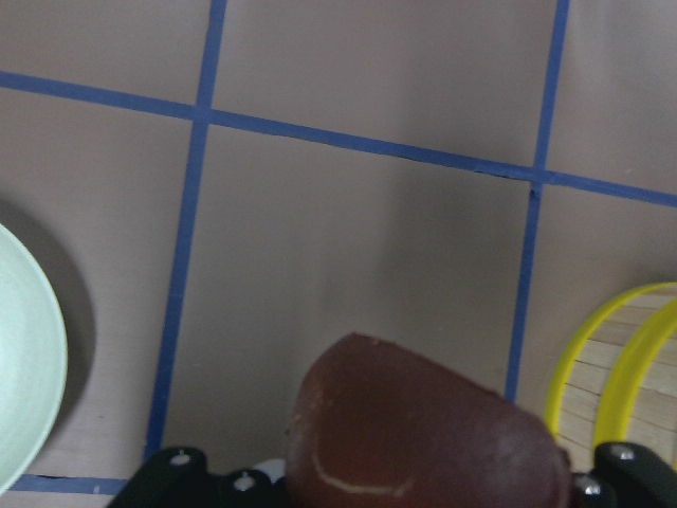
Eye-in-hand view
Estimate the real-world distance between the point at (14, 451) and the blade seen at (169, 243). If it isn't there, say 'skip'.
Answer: skip
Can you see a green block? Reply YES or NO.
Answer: NO
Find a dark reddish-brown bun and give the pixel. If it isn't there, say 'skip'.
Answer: (423, 434)
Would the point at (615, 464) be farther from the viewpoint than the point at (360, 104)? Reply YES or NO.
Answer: NO
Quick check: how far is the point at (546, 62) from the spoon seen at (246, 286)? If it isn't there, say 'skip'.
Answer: skip
